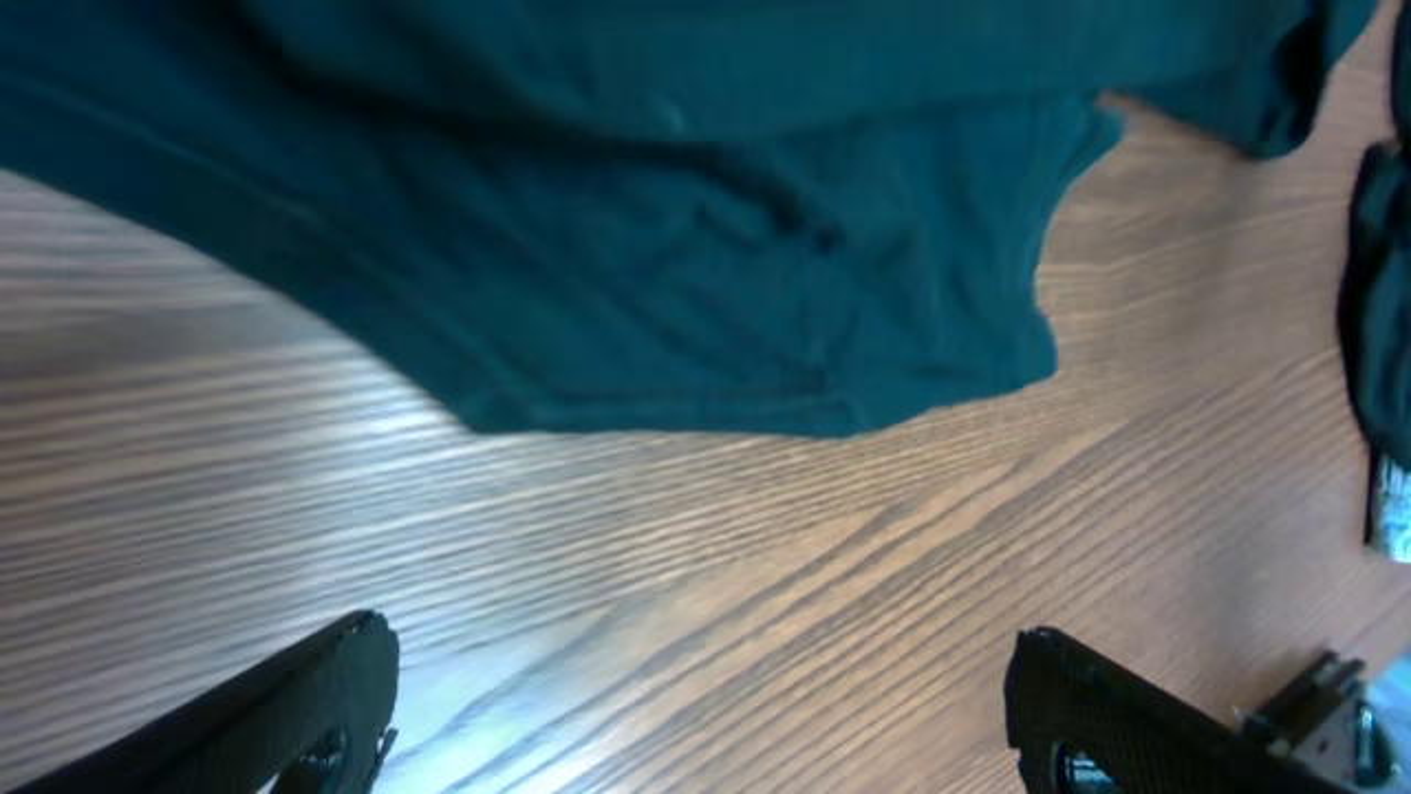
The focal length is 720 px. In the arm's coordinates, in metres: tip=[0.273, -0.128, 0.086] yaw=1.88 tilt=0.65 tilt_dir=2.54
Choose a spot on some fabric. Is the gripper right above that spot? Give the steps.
Fabric: pixel (658, 212)
Spot straight below the gripper: (501, 505)
Error right in the image ≈ 0.041 m
Error up in the image ≈ 0.076 m
Image right, in the arm's axes = (cos(yaw), sin(yaw)) = (cos(1.88), sin(1.88)) = (-0.304, 0.953)
Image up, in the arm's axes = (-sin(yaw), cos(yaw)) = (-0.953, -0.304)
Move = error right * image right + error up * image up = 0.041 * (-0.304, 0.953) + 0.076 * (-0.953, -0.304) = (-0.085, 0.016) m
Goal = tip + move = (0.273, -0.128) + (-0.085, 0.016) = (0.188, -0.112) m
Length of the move = sqrt((-0.085)^2 + 0.016^2) = 0.086 m
Lined up (within 0.02 m)? 0.086 >= 0.02, so no
